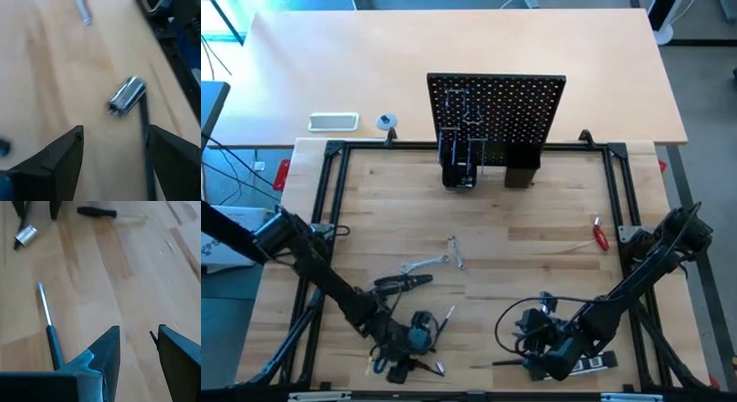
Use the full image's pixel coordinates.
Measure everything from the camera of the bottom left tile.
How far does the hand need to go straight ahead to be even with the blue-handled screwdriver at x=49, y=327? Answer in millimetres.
70 millimetres.
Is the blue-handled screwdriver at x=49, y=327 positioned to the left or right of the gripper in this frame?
Left.
